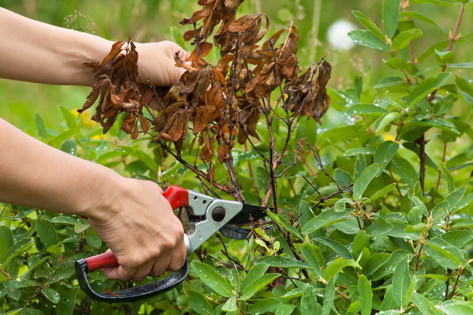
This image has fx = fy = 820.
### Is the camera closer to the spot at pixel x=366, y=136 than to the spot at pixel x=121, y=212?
no

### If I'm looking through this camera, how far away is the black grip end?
about 85.4 centimetres

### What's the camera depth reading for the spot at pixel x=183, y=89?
about 83.0 centimetres

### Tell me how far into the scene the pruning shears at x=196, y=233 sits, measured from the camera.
about 87.0 centimetres

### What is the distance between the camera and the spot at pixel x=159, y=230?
about 80.7 centimetres

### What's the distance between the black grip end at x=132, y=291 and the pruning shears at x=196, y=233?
about 9.0 centimetres

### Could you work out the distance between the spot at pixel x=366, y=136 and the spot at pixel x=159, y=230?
about 35.4 centimetres

